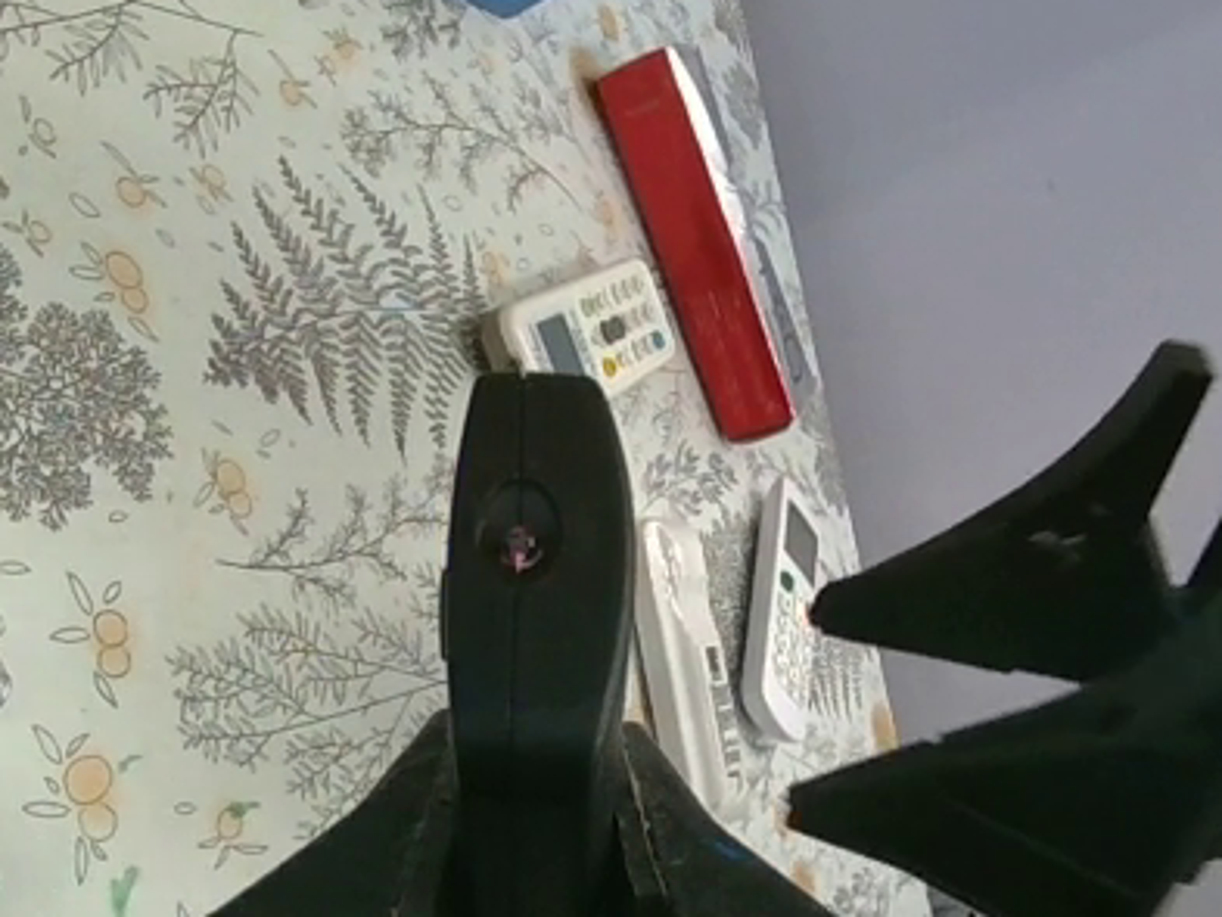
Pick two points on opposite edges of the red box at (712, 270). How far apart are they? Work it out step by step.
True size ≈ 18.4 cm
Endpoints: (638, 61), (771, 433)
Size in the image = sqrt((771 - 638)^2 + (433 - 61)^2) = 395 px
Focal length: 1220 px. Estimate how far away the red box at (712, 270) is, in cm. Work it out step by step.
Distance = focal length * true size / size in the image = 1220 * 18.4 / 395 = 56.8 cm
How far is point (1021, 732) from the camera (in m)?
0.259
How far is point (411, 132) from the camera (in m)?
0.442
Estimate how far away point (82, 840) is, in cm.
27.4
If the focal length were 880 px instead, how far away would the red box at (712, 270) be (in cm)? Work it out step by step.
Distance = focal length * true size / size in the image = 880 * 18.4 / 395 = 41.0 cm
